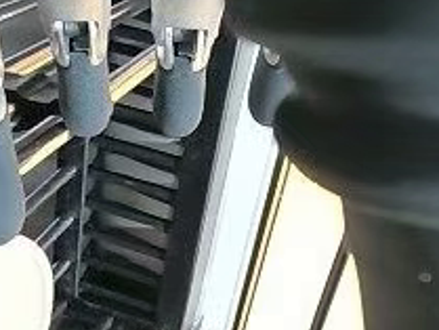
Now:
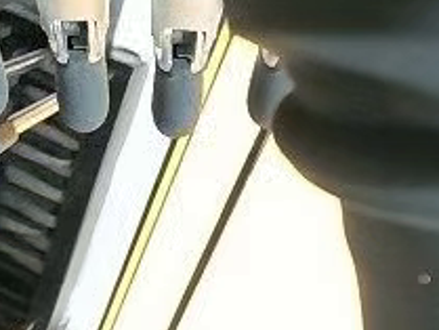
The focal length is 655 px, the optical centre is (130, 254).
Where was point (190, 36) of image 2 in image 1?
on the gripper
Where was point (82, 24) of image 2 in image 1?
on the gripper
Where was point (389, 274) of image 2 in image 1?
on the gripper
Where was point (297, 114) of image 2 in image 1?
on the gripper
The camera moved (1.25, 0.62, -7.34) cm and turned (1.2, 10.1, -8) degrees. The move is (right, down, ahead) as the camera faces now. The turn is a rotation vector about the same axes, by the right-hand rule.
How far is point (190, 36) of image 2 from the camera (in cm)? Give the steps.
Same point in image 1: it moves with the camera, so can't triangulate
Estimated depth ≈ 16.5 cm
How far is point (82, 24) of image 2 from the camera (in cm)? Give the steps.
Same point in image 1: it moves with the camera, so can't triangulate
Estimated depth ≈ 16.4 cm
